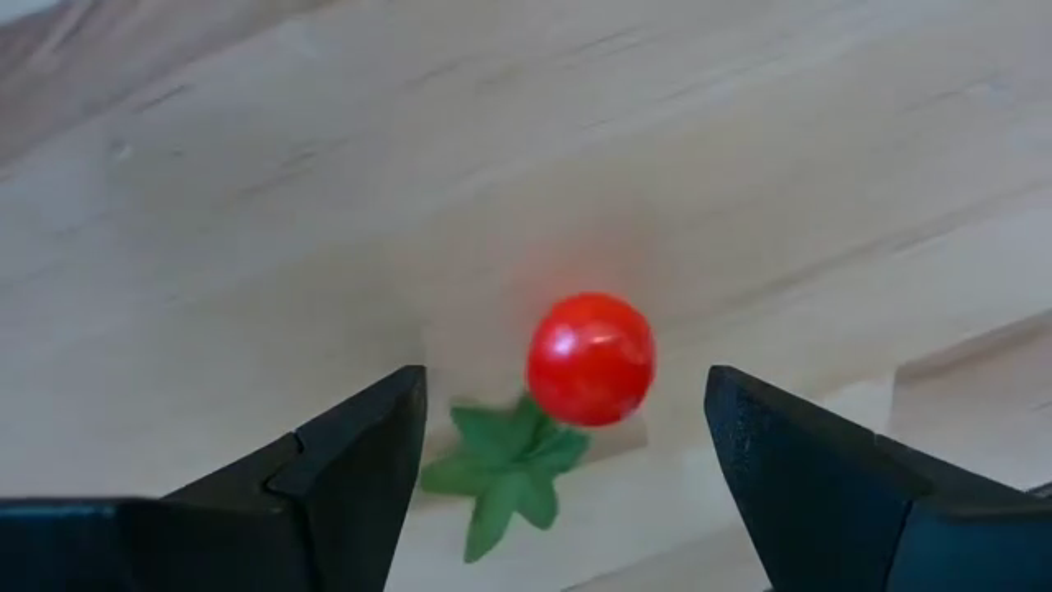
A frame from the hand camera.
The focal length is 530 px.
Tell me if the glossy red ball would slide into a 0.04 m opening without touching the sides.
=> Yes
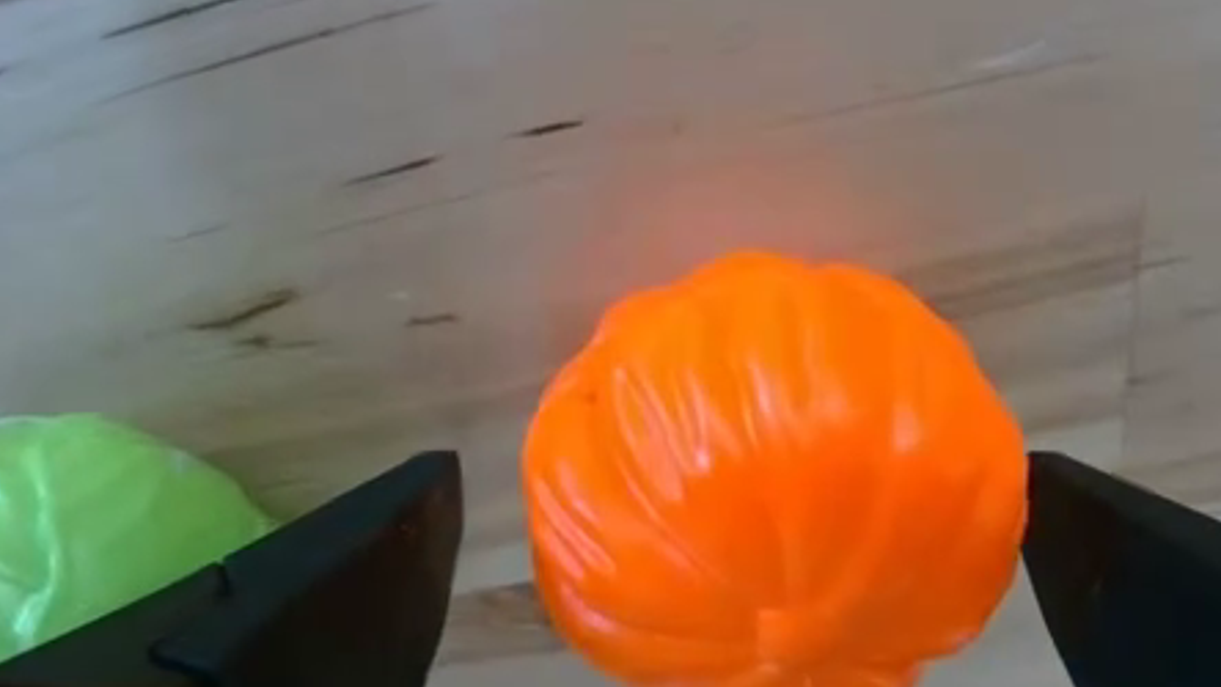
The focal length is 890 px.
Tell me if the orange pumpkin would slide into a 0.07 m opening without touching the sides.
=> Yes
